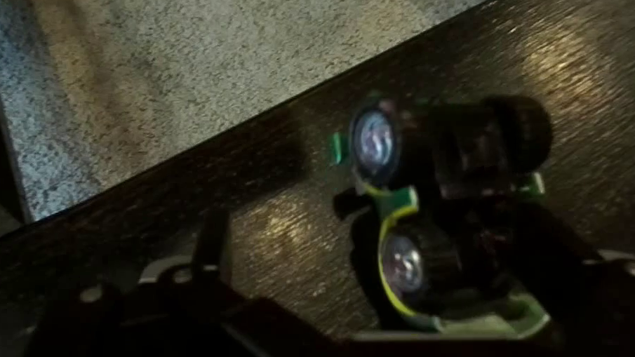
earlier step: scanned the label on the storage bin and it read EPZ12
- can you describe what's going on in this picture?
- it's a dim, slightly blurry view of a dark, shiny wood-look surface with a speckled grey area beyond its edge. a dark object with two round, shiny ends and some green and yellow trim sits on the right. black gripper parts poke in along the bottom.
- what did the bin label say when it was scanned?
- EPZ12
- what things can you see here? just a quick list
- dark wood-look surface, speckled grey area, dark object with green and yellow trim, black gripper parts
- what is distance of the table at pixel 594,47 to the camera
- 251 millimetres.
